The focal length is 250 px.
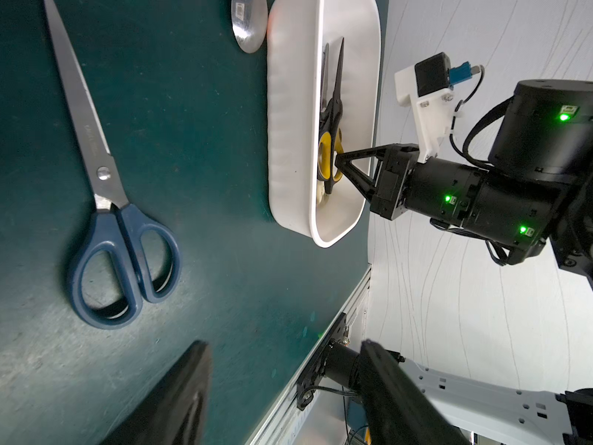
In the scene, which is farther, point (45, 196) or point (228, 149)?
point (228, 149)

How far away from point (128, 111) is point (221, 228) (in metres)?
0.108

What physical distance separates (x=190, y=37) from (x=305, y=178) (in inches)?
5.02

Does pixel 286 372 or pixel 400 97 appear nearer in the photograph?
pixel 400 97

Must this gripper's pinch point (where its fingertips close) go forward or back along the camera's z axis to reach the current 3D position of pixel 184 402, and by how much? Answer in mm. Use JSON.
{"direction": "back", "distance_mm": 21}

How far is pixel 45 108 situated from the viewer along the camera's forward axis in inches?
4.45

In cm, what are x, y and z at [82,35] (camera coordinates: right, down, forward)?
(-10.9, -8.9, 11.9)

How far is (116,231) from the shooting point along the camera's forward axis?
0.466ft

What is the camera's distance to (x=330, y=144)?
1.007 ft

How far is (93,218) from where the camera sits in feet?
0.437

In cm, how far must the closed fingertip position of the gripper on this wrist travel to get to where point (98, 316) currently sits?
12.2

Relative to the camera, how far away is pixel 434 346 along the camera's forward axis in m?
0.688

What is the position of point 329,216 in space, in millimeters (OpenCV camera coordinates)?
(44, -8, 335)

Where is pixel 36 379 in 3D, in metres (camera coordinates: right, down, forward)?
(-0.139, 0.078, 0.129)

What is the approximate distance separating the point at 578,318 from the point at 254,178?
69.0cm

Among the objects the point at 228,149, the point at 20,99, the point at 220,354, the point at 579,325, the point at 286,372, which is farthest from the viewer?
the point at 579,325

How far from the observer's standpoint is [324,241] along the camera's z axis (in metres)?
0.259

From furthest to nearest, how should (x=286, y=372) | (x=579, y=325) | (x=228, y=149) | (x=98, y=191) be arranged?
(x=579, y=325), (x=286, y=372), (x=228, y=149), (x=98, y=191)

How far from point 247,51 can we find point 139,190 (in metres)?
0.140

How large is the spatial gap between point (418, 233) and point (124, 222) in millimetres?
628

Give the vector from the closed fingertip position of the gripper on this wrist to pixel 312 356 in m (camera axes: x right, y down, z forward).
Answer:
(0.033, 0.179, 0.362)

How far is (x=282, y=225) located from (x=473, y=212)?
179mm

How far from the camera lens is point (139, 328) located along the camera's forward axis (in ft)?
0.570

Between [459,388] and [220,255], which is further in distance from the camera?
[459,388]

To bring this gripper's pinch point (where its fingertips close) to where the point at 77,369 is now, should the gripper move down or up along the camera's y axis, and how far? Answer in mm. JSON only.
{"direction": "down", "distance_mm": 34}

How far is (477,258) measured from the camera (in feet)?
1.893

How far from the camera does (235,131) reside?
0.214 m
